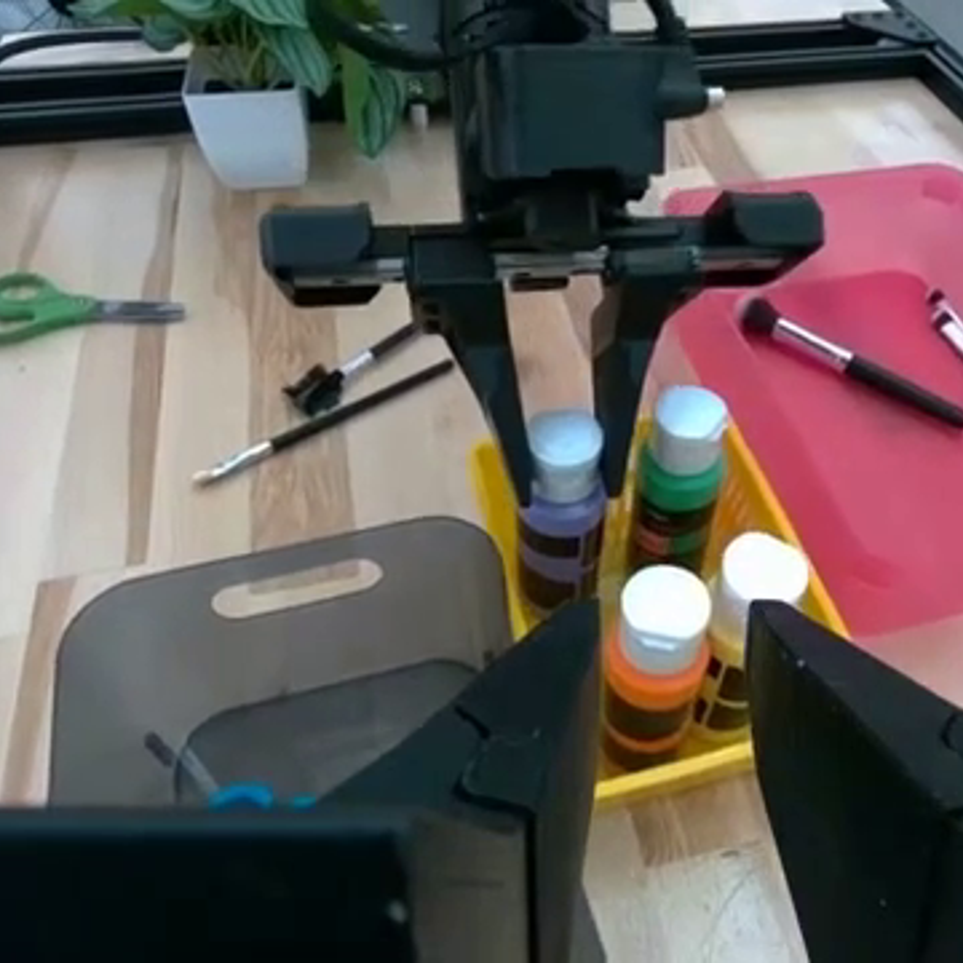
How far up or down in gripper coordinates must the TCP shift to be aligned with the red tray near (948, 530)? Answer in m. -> down by 0.111 m
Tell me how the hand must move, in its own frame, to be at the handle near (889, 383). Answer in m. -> right by 0.145 m, down by 0.058 m and forward by 0.358 m
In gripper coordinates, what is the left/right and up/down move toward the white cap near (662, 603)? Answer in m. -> right by 0.009 m and down by 0.069 m
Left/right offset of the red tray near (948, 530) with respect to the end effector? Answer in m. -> right by 0.157 m
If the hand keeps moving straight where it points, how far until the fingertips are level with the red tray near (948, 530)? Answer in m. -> 0.286 m
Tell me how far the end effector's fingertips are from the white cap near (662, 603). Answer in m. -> 0.152 m
